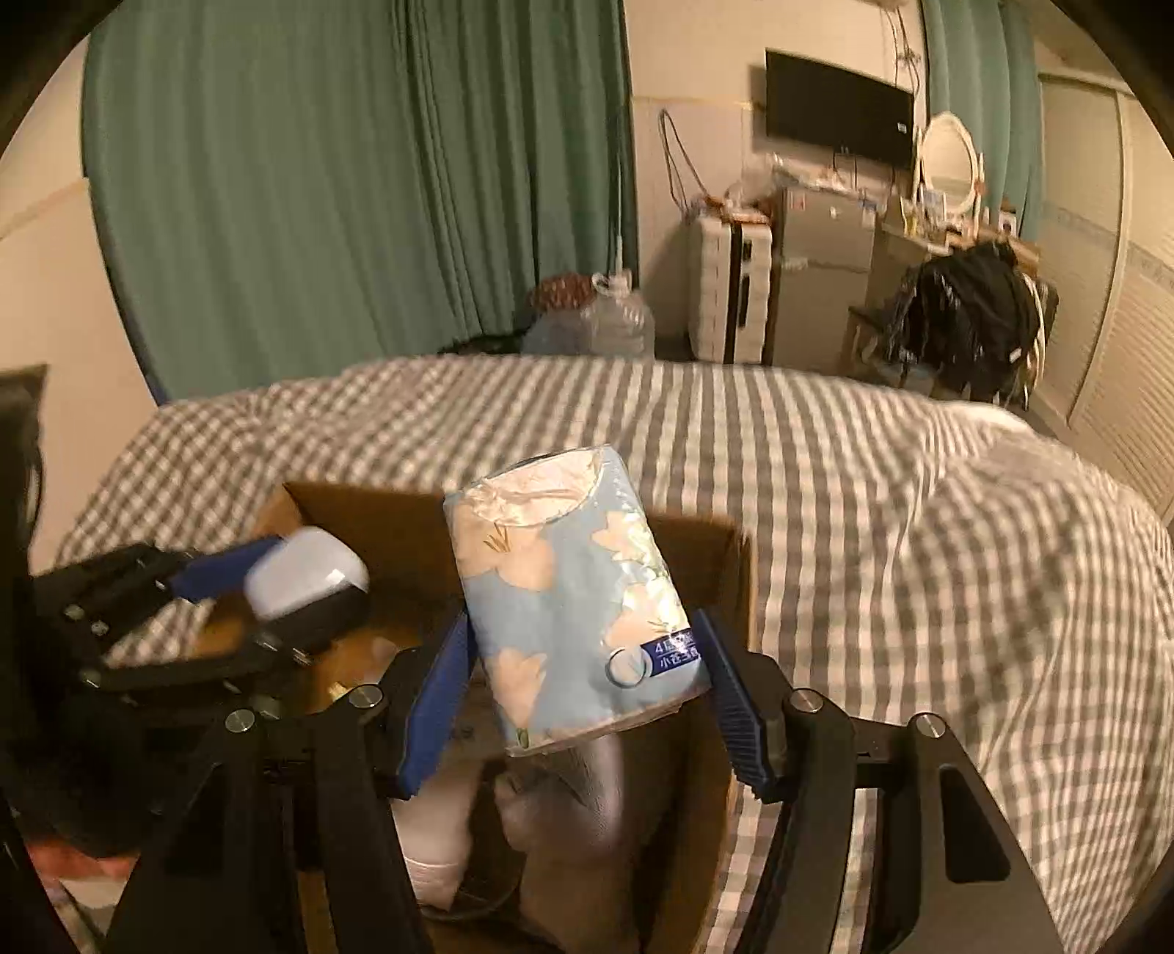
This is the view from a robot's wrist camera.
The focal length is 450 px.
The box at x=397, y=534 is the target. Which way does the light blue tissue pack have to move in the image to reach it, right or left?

Left

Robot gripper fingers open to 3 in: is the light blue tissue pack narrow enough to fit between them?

Yes

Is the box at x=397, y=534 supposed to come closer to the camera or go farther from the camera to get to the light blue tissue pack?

Closer

